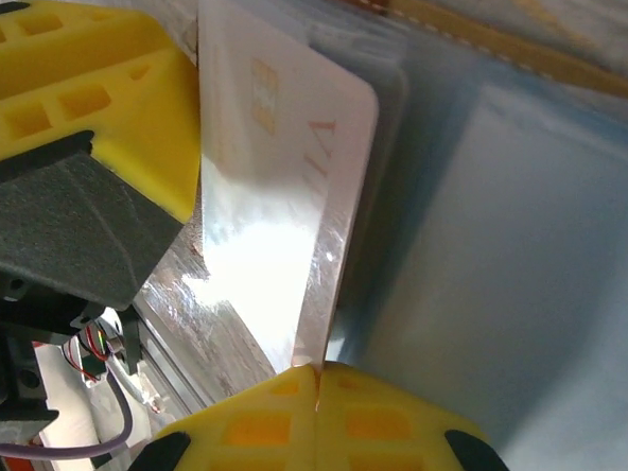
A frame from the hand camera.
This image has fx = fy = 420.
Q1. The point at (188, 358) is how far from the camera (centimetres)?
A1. 21.5 centimetres

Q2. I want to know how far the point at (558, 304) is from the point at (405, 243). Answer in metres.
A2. 0.029 metres

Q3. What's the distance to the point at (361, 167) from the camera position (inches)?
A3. 2.6 inches

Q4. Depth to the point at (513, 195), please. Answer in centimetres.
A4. 6.5 centimetres

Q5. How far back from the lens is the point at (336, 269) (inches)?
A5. 3.1 inches

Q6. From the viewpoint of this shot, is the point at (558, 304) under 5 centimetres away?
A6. No

